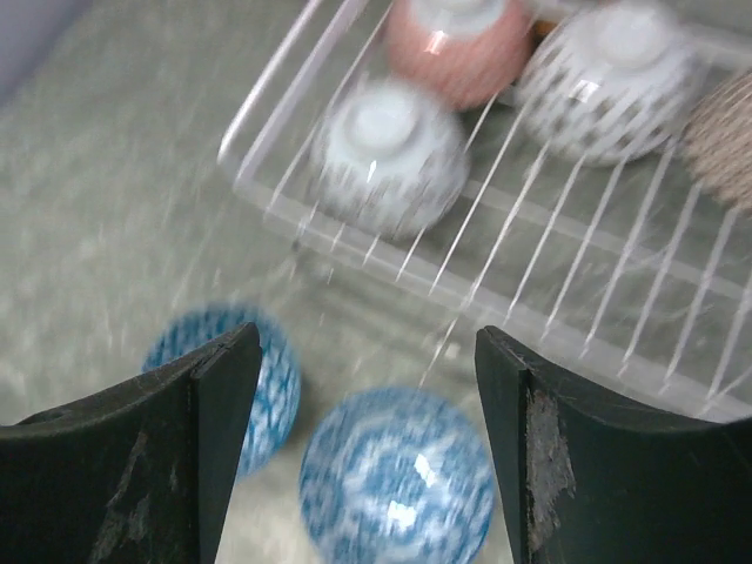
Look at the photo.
Give me the side offset to the blue bowl seen at 397,484, measured from the fingertips. Use mm. right: 12
How far should the end effector advance along its axis to be level with the blue bowl seen at 397,484 (mm)? 11
